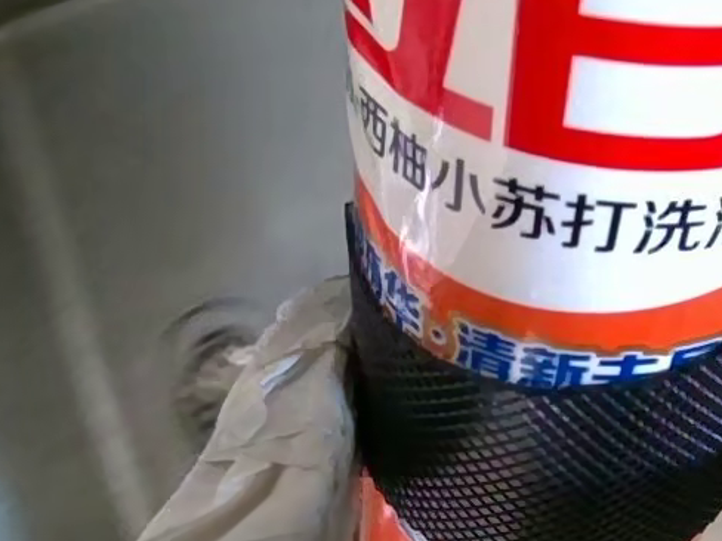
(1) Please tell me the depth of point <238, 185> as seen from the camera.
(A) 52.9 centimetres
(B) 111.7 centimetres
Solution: A
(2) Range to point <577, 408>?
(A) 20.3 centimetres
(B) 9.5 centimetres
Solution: B
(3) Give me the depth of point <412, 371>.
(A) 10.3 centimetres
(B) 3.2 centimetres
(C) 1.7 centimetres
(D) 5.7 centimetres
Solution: A
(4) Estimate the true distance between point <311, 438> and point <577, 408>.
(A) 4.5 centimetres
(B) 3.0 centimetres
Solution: B
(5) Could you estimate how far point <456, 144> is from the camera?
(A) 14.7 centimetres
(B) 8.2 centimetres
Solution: B
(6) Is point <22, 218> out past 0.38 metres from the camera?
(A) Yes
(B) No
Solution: A
